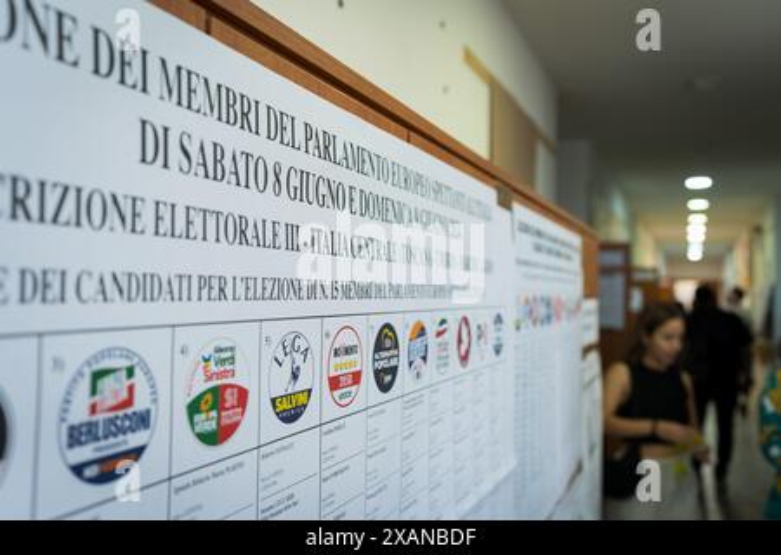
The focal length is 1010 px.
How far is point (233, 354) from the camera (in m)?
1.821
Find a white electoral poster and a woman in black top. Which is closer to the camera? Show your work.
White electoral poster: pixel (547, 361), depth ≈ 300.3 cm
Woman in black top: pixel (651, 424), depth ≈ 342.7 cm
Comparison: 300.3 < 342.7
Closer: white electoral poster
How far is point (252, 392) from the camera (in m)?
1.849
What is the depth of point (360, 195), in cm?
204.4
